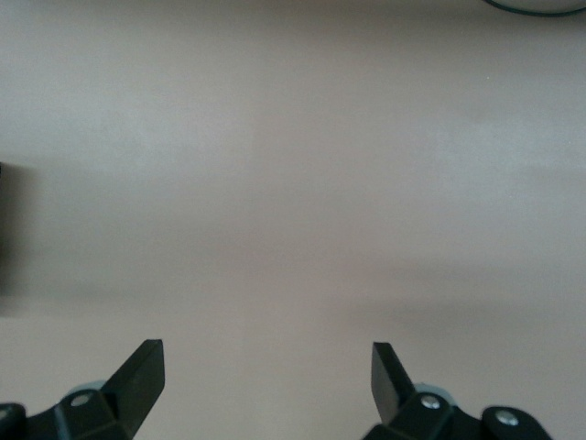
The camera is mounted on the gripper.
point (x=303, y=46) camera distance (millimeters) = 546
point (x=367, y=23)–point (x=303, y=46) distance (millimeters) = 105
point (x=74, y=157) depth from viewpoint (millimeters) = 559
